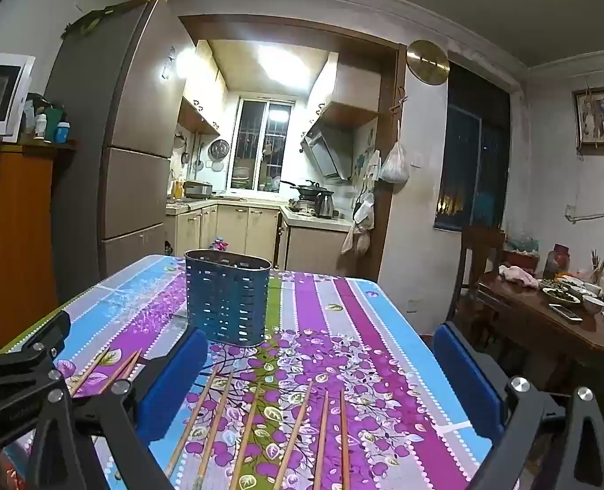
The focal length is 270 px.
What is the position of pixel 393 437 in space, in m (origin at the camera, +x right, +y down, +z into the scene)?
(0.110, 0.239, 0.262)

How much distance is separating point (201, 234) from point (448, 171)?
2237 mm

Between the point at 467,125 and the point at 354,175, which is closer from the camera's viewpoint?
the point at 467,125

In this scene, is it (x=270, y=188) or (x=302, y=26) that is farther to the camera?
(x=270, y=188)

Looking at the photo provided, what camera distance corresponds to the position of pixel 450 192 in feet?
5.76

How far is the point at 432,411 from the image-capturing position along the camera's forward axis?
0.30m

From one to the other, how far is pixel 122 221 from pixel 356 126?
2048 mm

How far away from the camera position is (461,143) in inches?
66.89

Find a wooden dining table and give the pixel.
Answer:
(586, 328)

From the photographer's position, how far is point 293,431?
267 millimetres

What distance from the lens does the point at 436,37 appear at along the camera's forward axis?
1414 millimetres

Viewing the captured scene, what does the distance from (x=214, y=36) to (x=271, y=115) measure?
6.952ft

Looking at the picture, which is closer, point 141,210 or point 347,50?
point 141,210

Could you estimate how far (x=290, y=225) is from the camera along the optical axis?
189.7 centimetres

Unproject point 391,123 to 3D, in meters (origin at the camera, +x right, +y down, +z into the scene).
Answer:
(0.560, -0.789, 1.564)

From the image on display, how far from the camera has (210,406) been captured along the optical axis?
290 millimetres

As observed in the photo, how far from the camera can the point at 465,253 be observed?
175.5 cm

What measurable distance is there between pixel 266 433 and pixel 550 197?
7.999 ft
